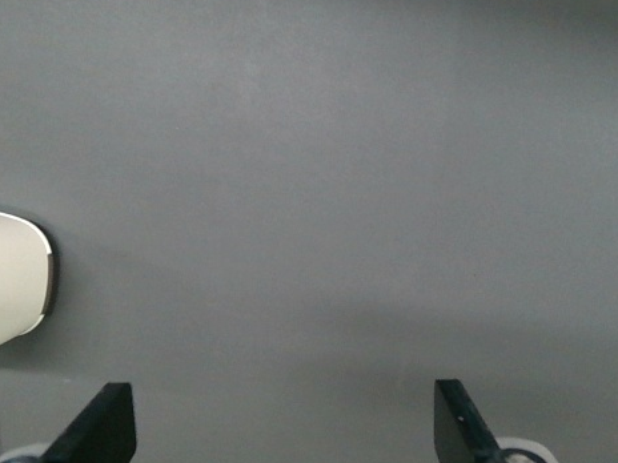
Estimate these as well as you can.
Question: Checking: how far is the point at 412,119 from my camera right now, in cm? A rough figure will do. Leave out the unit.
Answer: 55

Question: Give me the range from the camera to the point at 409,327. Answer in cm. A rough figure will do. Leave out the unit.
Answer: 58

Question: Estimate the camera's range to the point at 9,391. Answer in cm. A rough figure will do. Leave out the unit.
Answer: 61

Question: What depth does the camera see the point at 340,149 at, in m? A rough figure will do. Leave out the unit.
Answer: 0.56

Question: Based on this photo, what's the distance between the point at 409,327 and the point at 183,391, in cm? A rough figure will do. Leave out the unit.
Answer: 27

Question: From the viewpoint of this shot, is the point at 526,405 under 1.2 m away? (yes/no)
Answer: Yes.

